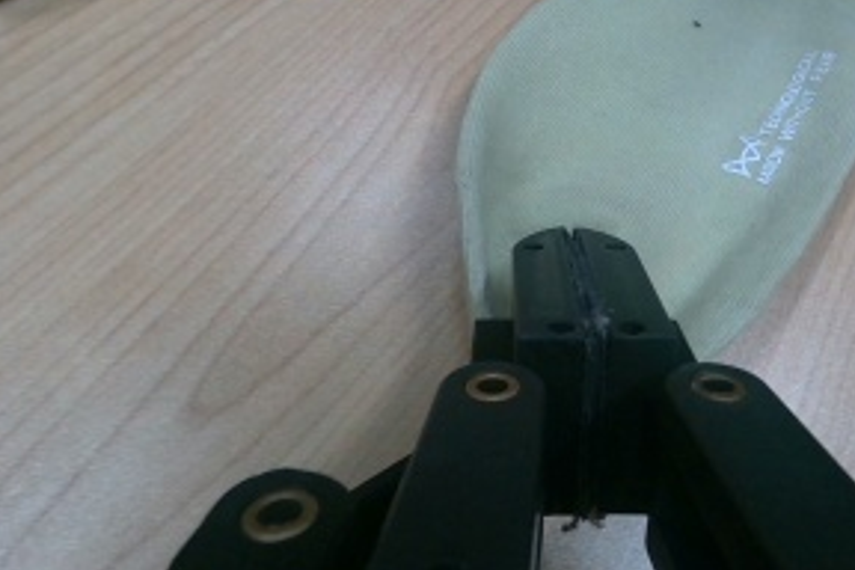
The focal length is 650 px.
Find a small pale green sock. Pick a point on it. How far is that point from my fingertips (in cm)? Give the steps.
Where the fingertips would meet: at (562, 307), depth ≈ 11.4 cm
Small pale green sock: at (681, 90), depth ≈ 14.1 cm
Ahead = object depth - fingertip depth = 14.1 - 11.4 = 2.7 cm
Right of the fingertips ≈ 2.8 cm
Down from the fingertips ≈ -4.6 cm
Distance = sqrt(ahead^2 + right^2 + down^2) = sqrt(2.7^2 + 2.8^2 + (-4.6)^2) = 6.0 cm
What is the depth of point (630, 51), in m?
0.144
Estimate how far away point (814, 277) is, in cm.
12.6
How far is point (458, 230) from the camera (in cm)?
11.6
